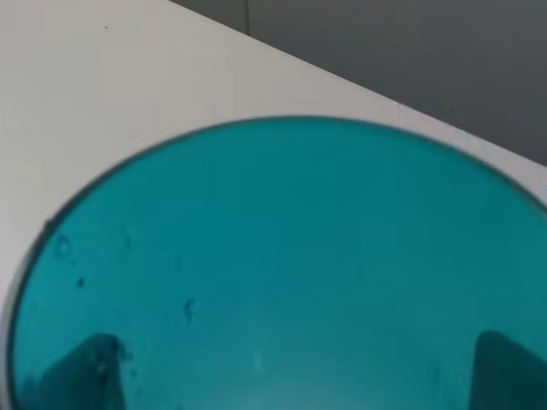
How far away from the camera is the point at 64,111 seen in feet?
0.930

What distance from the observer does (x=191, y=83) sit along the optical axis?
0.977ft

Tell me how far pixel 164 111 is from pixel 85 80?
0.175ft

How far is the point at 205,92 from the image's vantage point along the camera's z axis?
0.292 meters

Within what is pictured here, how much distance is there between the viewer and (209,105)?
284 mm

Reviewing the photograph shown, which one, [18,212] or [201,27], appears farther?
[201,27]

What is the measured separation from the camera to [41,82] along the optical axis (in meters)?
0.301

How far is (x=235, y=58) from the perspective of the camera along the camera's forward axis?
0.313 metres

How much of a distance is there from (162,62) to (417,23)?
7.07 inches

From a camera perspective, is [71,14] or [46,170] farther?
[71,14]

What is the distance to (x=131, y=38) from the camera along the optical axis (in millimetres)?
329

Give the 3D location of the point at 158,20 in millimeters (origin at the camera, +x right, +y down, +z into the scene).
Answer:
(-70, -112, 343)

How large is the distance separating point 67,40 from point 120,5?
46 mm

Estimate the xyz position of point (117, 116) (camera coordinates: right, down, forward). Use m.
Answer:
(-0.077, -0.044, 0.280)

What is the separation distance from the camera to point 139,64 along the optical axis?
0.311 m

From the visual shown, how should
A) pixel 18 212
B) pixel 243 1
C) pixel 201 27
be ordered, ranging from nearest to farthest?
pixel 18 212 < pixel 201 27 < pixel 243 1

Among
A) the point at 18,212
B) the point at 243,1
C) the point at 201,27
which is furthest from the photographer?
the point at 243,1

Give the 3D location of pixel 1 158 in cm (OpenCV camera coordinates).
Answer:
(-12.5, -2.1, 26.0)

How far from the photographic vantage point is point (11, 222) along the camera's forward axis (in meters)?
0.232

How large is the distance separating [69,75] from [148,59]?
0.140ft

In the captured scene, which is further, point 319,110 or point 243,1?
point 243,1

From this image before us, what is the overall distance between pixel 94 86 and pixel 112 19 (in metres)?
0.068

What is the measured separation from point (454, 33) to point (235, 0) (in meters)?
0.188
